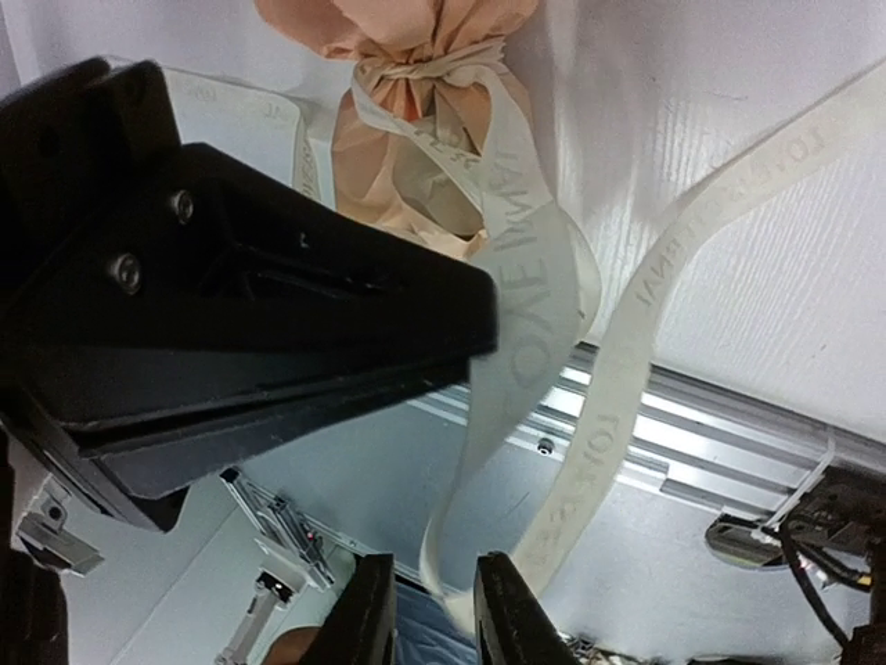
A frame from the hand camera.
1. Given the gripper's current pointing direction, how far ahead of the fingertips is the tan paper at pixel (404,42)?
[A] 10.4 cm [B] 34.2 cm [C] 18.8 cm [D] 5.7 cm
[A]
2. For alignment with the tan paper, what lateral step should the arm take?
left 1.1 cm
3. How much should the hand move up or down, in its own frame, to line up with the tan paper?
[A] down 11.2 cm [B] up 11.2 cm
[B]
